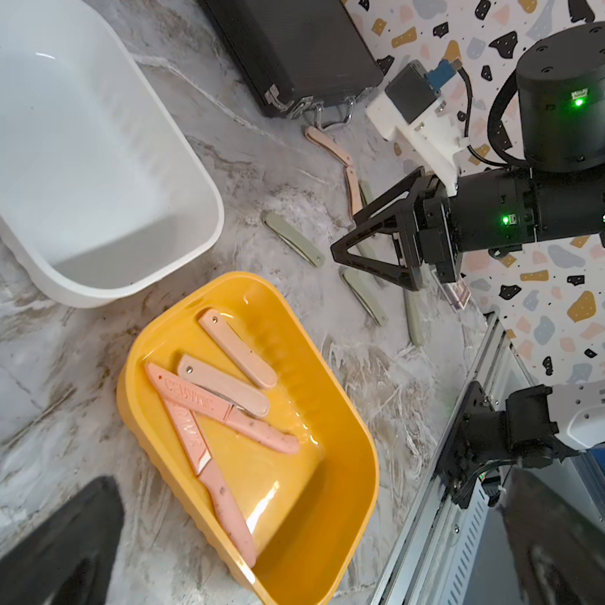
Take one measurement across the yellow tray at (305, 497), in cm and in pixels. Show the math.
Real size ≈ 16.8 cm
Edge pixels: (181, 501), (343, 389)
Size in pixels = √((343 − 181)² + (501 − 389)²) = 197 px
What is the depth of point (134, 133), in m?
0.37
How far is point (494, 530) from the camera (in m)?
0.57
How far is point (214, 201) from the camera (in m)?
0.35
